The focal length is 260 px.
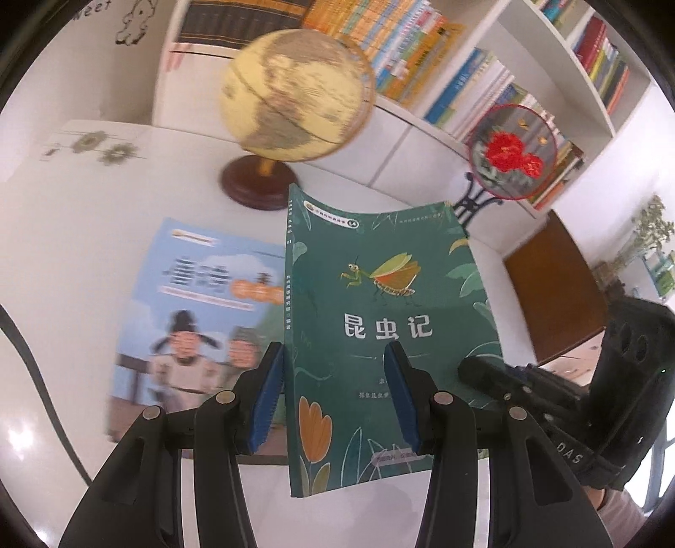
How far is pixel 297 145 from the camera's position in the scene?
0.262m

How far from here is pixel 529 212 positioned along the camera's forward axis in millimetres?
556

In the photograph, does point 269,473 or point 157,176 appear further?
point 157,176

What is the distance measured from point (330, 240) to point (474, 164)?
1.267ft

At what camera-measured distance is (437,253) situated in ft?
0.680

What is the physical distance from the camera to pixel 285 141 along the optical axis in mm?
254

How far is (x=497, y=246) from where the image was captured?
671 millimetres

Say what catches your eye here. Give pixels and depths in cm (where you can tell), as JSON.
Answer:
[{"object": "brown cabinet", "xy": [556, 287], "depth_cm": 48.8}, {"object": "table", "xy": [63, 253]}, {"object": "globe", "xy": [295, 93], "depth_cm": 20.5}, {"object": "blue book", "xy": [190, 304], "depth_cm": 19.7}]

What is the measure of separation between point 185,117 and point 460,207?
1.937ft

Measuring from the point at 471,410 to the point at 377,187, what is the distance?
1.742 feet

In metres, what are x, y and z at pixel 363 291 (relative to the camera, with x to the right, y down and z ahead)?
(0.022, 0.008, 0.190)

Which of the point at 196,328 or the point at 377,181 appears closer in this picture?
the point at 196,328

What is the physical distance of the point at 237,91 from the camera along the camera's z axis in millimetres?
206

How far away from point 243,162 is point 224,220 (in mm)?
122

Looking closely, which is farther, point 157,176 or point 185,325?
point 157,176

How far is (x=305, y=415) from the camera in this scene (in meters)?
0.112

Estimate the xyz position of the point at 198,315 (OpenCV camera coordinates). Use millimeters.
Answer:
(-115, 30, 197)

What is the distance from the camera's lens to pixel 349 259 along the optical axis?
20.1cm
